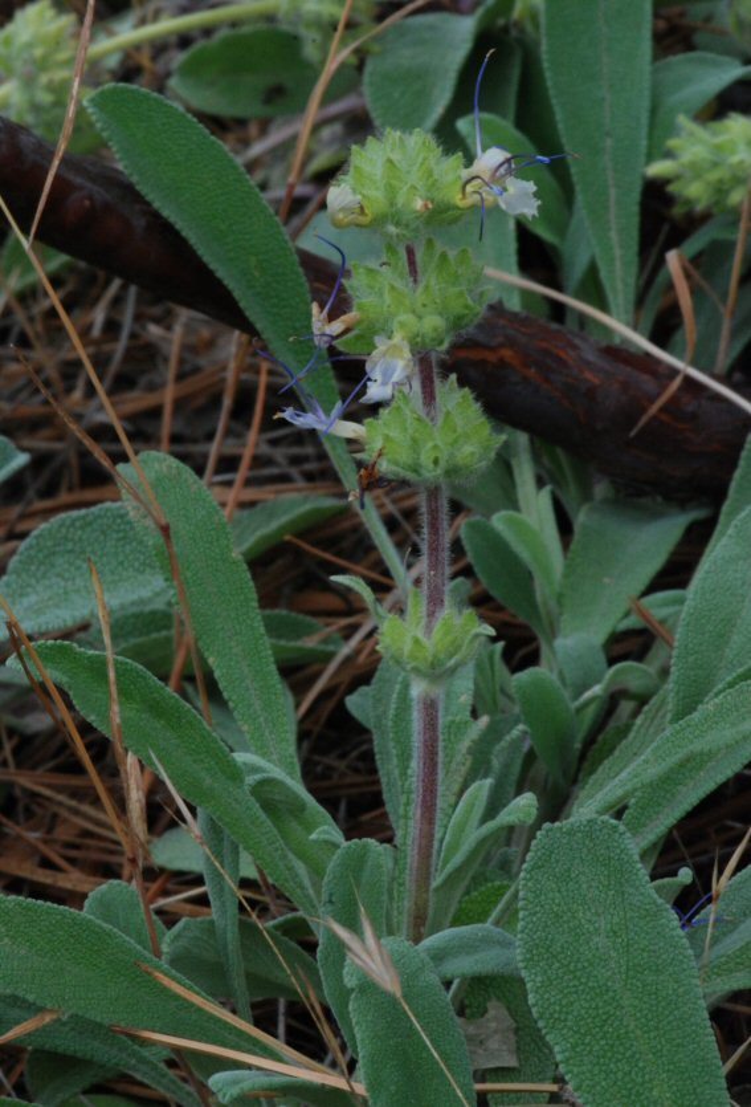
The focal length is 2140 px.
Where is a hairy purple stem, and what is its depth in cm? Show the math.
Location: (428, 696)
Edges: (412, 251), (417, 940)
Size in the image = sqrt((417 - 412)**2 + (940 - 251)**2) = 689 px
True size ~ 12.2 cm
Depth = focal length * true size / size in the image = 2140 * 12.2 / 689 = 37.9 cm
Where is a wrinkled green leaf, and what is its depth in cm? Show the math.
Location: (221, 607)
Edges: (160, 454), (290, 774)
Size in the image = sqrt((290 - 160)**2 + (774 - 454)**2) = 345 px
True size ~ 6.8 cm
Depth = focal length * true size / size in the image = 2140 * 6.8 / 345 = 42.2 cm
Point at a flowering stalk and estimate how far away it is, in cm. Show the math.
Location: (419, 418)
Edges: (412, 133), (419, 935)
Size in the image = sqrt((419 - 412)**2 + (935 - 133)**2) = 802 px
True size ~ 13.6 cm
Depth = focal length * true size / size in the image = 2140 * 13.6 / 802 = 36.3 cm
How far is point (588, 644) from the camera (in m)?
0.445
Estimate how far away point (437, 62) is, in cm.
53.8
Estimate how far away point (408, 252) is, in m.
0.367
